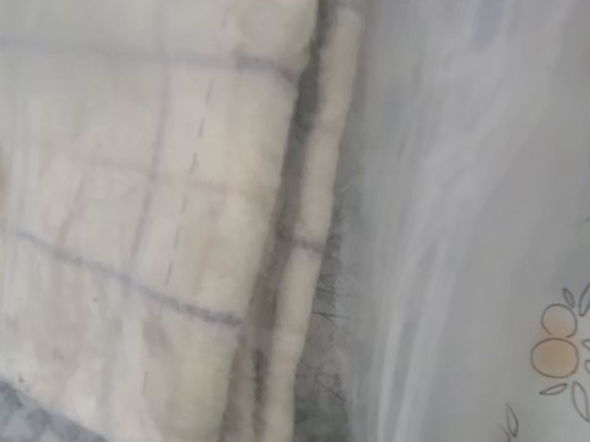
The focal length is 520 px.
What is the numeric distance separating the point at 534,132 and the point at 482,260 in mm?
36

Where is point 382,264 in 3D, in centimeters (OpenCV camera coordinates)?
(3.0, 1.4, 16.9)

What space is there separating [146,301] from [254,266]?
3.5 centimetres

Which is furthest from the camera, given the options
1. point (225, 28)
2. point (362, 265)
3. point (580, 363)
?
point (362, 265)

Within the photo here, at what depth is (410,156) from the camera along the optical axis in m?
0.167

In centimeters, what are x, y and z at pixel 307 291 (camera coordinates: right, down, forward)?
(0.5, 2.1, 16.1)

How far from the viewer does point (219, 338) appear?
0.145 meters

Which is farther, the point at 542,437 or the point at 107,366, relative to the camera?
the point at 107,366

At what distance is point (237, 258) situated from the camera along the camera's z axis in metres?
0.144

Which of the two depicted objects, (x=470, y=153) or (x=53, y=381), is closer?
(x=470, y=153)

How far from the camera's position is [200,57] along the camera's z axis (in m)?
0.155

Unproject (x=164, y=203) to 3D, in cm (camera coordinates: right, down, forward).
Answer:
(-3.7, -0.3, 15.7)

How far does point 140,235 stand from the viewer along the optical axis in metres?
0.161

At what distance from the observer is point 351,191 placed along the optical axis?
0.178m

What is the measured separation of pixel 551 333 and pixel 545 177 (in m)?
0.042

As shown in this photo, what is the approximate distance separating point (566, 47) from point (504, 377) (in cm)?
8.8

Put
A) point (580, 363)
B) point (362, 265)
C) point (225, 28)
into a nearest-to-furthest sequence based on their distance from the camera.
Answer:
point (580, 363) → point (225, 28) → point (362, 265)

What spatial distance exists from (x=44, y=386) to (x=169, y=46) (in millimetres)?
118

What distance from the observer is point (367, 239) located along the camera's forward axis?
173 millimetres

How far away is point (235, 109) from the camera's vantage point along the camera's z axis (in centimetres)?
14.8

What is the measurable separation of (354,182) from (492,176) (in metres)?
0.046

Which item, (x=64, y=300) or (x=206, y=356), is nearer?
(x=206, y=356)

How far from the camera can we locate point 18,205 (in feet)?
0.663
